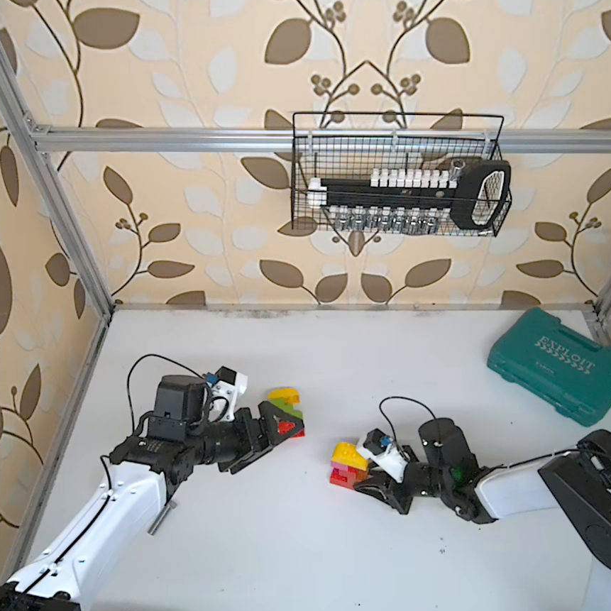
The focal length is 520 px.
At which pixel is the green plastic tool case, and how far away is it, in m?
(580, 377), 1.050 m
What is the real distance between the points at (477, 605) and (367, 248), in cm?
72.1
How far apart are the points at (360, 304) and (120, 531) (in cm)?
85.5
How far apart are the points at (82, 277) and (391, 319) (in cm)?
70.8
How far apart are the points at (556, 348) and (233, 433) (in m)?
0.719
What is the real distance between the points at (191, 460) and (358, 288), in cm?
68.9
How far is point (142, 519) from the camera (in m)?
0.557
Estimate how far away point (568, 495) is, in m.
0.526
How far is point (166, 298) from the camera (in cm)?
125.8
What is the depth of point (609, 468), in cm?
57.5
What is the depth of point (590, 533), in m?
0.526
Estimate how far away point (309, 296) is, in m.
1.251
